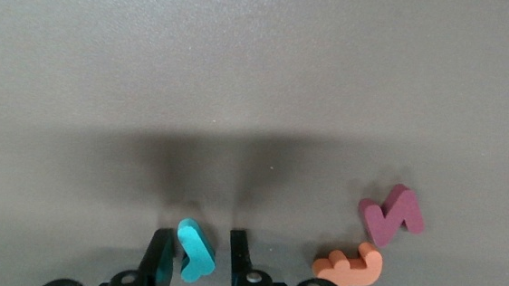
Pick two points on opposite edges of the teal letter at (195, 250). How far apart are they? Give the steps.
Physical span ~ 2.6 cm
Edges: (192, 219), (199, 278)
Span in pixels = sqrt((199 - 192)**2 + (278 - 219)**2) = 59 px
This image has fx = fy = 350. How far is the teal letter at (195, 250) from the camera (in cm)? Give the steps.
Distance from the camera = focal length * physical span / span in pixels = 350 * 2.6 / 59 = 15.4 cm
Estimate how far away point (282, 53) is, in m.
0.150
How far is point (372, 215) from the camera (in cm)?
15.7
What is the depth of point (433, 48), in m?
0.153
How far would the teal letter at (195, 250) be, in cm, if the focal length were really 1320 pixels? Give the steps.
Distance from the camera = focal length * physical span / span in pixels = 1320 * 2.6 / 59 = 58.2 cm
